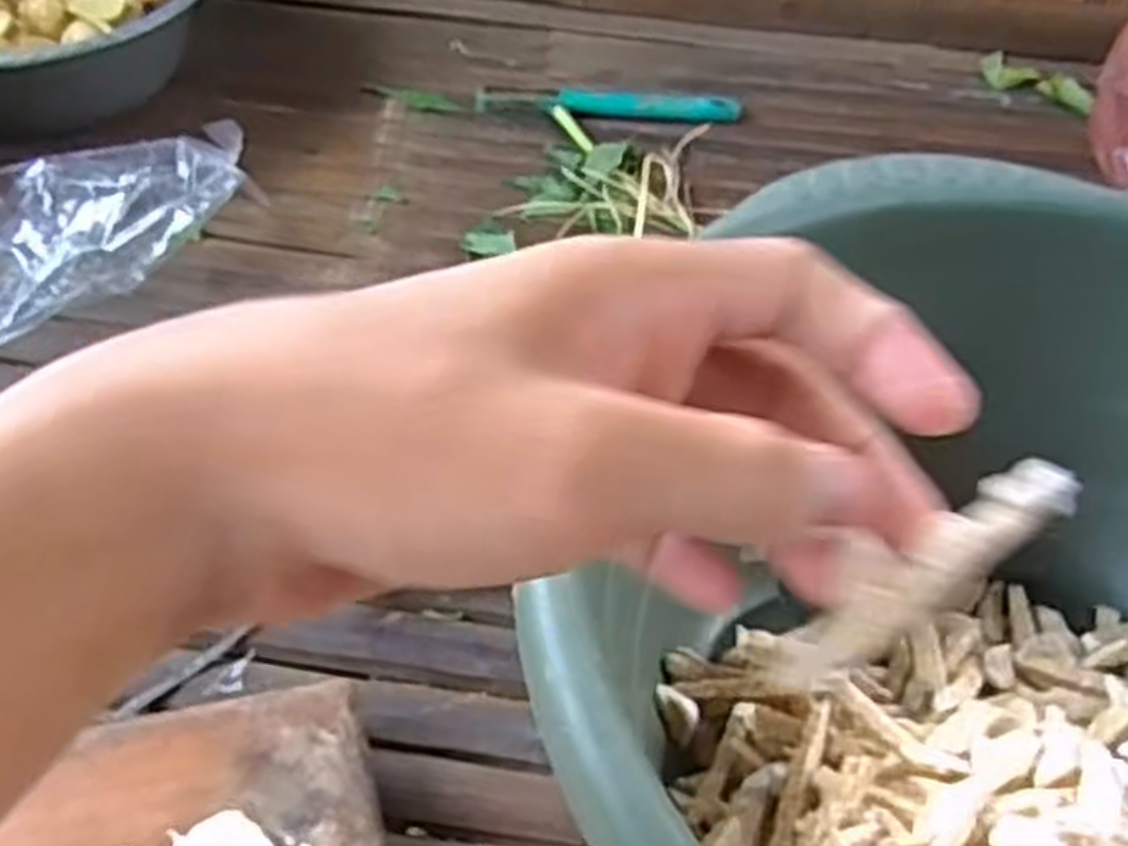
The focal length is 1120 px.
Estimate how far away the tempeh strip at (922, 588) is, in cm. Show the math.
Edges: (767, 668), (1077, 477)
Physical size parallel to the image plane: about 6.8 cm
Size in pixels = sqrt((1077 - 767)^2 + (668 - 477)^2) = 364 px
Depth = focal length * physical size / size in pixels = 1120 * 6.8 / 364 = 20.9 cm
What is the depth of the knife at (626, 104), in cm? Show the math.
Edges: (474, 101), (745, 112)
Physical size parallel to the image plane: about 17.9 cm
Size in pixels = sqrt((745 - 474)^2 + (112 - 101)^2) = 271 px
Depth = focal length * physical size / size in pixels = 1120 * 17.9 / 271 = 74.0 cm
